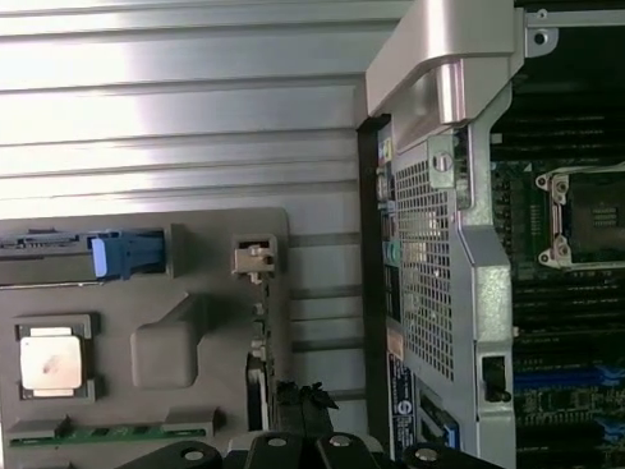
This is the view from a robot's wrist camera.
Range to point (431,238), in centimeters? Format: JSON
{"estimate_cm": 27.1}
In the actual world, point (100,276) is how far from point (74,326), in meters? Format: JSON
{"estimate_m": 0.167}
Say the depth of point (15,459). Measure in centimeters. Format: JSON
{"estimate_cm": 35.1}
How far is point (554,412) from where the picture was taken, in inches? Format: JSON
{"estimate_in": 15.0}
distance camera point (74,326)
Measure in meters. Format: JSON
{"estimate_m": 0.345}
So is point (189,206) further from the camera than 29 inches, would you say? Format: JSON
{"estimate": false}
